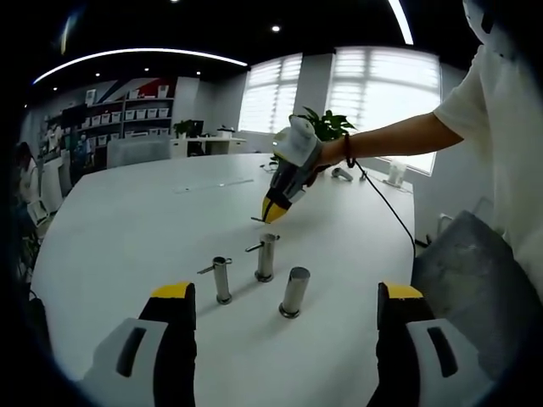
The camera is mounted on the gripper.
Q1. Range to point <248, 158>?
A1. 3.8 feet.

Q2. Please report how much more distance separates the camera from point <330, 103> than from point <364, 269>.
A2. 7.2 feet.

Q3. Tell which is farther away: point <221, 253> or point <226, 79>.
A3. Point <226, 79>.

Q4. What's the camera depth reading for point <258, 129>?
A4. 12.1 feet.

